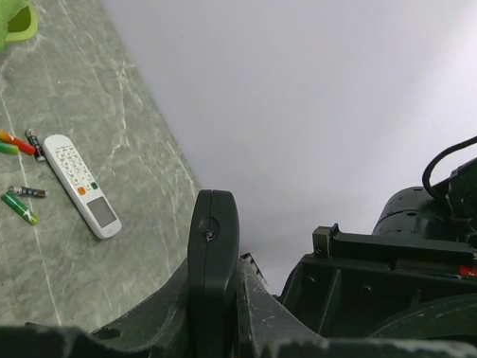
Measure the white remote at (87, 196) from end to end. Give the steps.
True size ≈ 14.4 cm
Edges: (50, 135), (111, 235)
Size in the image = √((111 - 50)² + (235 - 135)²) = 117 px
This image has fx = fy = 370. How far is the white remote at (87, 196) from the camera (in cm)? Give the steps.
Distance from the camera = focal length × true size / size in the image = 370 × 14.4 / 117 = 45.5 cm
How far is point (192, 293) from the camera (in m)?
0.09
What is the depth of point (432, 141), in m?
0.70
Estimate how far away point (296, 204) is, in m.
0.81
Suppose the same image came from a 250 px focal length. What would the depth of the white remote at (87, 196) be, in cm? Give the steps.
Distance from the camera = focal length × true size / size in the image = 250 × 14.4 / 117 = 30.8 cm
